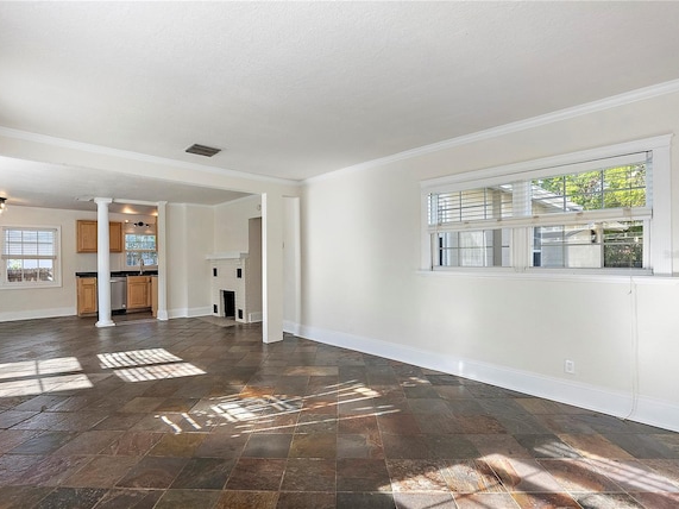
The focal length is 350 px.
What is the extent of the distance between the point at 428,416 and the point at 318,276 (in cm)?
298

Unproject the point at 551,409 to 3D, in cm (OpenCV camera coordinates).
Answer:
(175, 128, 300)

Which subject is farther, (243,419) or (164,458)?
(243,419)

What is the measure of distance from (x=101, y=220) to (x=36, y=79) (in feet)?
17.3

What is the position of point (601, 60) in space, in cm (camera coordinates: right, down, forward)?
(167, -124, 233)

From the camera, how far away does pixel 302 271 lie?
5.72 m

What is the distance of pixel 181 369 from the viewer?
405cm

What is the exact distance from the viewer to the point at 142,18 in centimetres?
176

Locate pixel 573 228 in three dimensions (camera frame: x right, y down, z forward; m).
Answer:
(2.04, -0.22, 3.17)

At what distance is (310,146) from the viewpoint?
3937 mm

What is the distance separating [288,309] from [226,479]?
4.06 metres

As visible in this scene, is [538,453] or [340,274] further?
[340,274]

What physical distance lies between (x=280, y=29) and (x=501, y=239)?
110 inches

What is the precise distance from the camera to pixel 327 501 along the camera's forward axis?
6.08ft

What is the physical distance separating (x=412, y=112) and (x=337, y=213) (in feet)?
7.40

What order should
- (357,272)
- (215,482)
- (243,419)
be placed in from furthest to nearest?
(357,272)
(243,419)
(215,482)

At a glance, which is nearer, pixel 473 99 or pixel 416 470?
pixel 416 470

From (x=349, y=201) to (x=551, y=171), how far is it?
96.7 inches

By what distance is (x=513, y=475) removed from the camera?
2105 mm

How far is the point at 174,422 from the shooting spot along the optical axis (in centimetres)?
272

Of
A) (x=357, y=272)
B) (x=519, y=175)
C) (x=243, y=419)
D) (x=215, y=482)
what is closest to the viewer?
(x=215, y=482)

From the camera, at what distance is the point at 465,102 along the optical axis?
2.91 metres

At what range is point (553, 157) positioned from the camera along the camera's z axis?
3.20 metres
